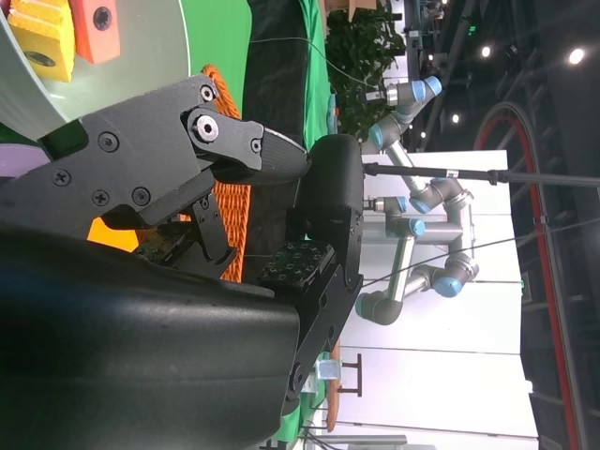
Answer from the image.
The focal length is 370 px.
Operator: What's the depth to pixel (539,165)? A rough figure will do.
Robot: Looks like 156 in.
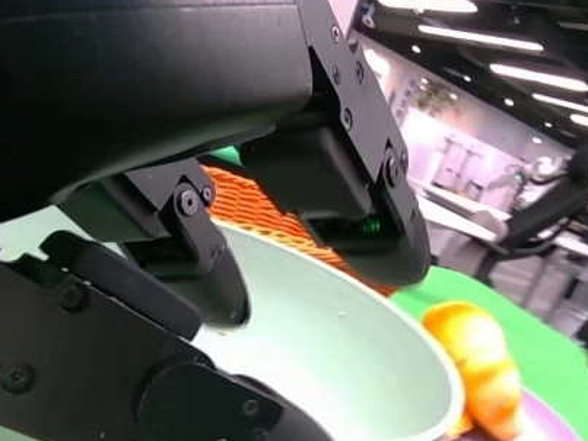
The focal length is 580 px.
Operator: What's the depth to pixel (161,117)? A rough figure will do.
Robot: Looks like 3 in.
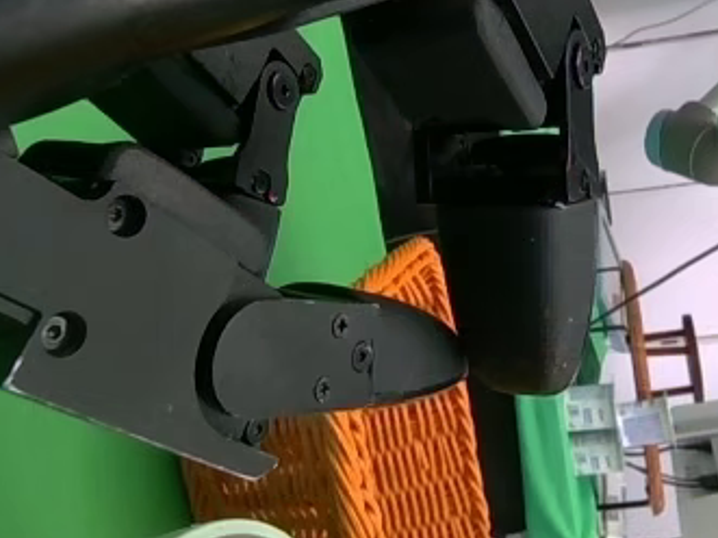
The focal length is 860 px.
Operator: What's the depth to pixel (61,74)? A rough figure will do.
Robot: Looks like 3 in.
